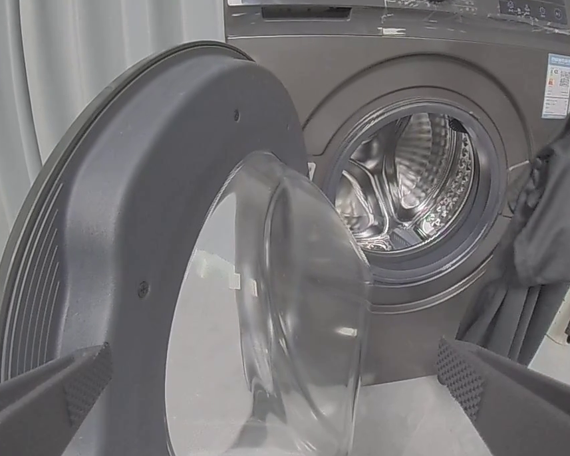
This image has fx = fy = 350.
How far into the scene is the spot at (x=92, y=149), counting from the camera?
13.2 centimetres
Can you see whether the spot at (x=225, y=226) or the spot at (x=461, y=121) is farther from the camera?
the spot at (x=461, y=121)
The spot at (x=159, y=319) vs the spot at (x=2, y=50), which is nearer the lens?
the spot at (x=159, y=319)
